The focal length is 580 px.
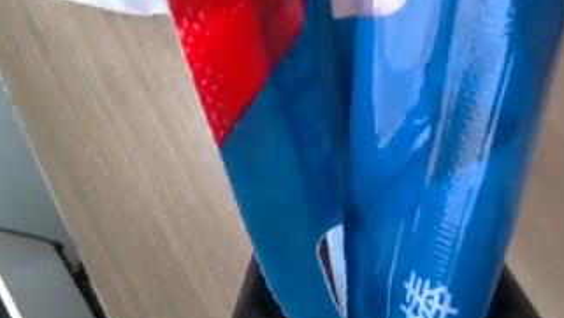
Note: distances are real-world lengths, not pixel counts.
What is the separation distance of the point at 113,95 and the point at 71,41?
0.058 meters

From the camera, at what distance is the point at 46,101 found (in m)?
0.425

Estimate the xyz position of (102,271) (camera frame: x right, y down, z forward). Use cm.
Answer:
(-11.7, 7.4, 37.9)

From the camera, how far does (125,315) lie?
36.9 cm

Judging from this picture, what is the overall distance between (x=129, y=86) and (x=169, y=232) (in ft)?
0.389

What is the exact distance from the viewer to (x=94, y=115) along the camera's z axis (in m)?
0.423

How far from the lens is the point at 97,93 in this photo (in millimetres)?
431

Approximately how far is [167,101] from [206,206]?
3.48 inches

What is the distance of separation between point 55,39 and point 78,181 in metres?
0.120

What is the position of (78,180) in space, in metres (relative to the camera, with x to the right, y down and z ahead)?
(-0.140, 0.015, 0.402)

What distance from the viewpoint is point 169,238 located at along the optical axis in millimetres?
391

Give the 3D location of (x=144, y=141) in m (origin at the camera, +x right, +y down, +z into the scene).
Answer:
(-0.097, -0.012, 0.418)

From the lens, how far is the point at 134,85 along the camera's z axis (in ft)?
1.432

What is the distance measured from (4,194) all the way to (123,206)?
89.3cm

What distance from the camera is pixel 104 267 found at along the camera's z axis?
37.9 centimetres

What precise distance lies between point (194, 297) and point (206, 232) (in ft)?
0.146

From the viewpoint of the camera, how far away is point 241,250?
0.391 m

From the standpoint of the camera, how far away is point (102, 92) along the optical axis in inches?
16.99
